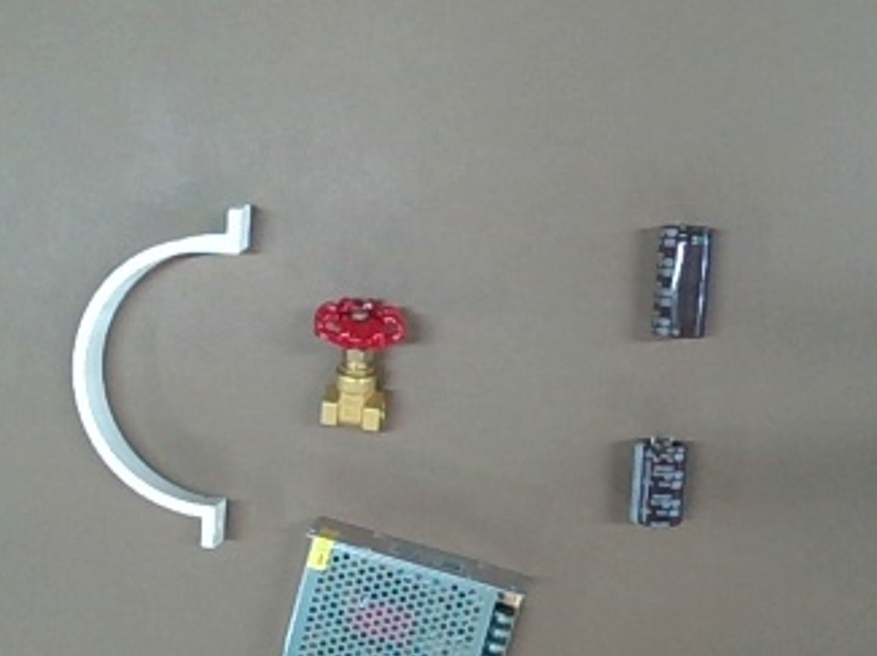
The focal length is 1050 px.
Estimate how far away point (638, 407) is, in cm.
61.1
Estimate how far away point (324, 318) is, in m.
0.57
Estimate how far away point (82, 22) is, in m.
0.59
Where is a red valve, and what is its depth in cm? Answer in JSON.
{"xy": [351, 321], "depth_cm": 57.4}
